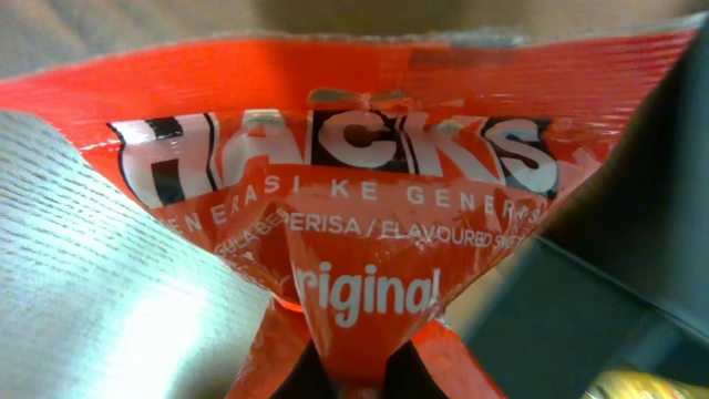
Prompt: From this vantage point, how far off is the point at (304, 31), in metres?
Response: The point at (304, 31) appears at a camera distance of 0.147 meters.

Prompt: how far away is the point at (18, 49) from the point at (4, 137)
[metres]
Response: Between the point at (4, 137) and the point at (18, 49), the distance is 0.033 meters.

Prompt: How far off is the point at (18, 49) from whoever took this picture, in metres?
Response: The photo places the point at (18, 49) at a depth of 0.124 meters.

